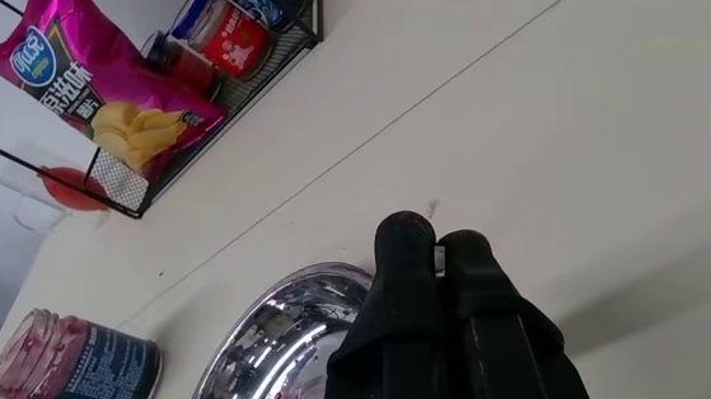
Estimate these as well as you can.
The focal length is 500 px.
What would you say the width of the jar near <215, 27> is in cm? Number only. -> 5.4
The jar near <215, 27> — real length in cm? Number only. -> 8.1
